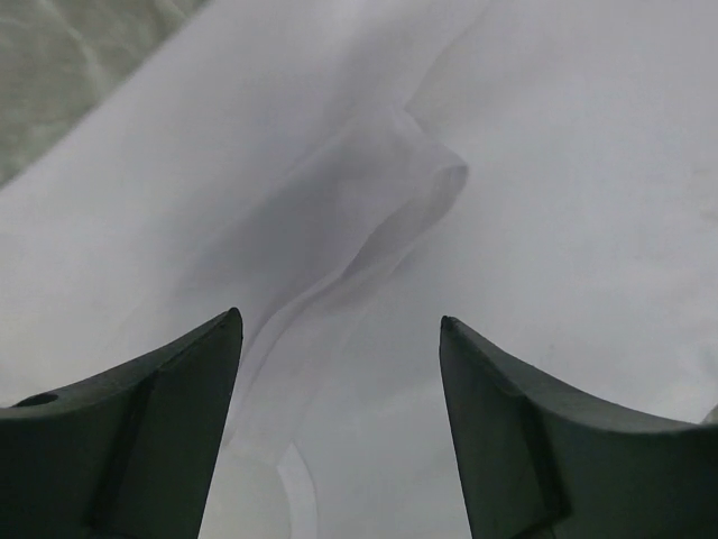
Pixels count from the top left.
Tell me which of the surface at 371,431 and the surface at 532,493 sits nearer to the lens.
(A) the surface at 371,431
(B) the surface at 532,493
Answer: B
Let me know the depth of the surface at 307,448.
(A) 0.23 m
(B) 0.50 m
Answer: A
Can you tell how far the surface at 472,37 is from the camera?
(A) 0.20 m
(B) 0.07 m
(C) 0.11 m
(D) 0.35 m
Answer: A
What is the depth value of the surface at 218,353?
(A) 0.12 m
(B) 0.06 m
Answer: A
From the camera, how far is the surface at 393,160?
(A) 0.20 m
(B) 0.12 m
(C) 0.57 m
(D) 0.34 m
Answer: A
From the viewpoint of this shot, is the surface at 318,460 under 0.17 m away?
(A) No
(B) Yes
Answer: A
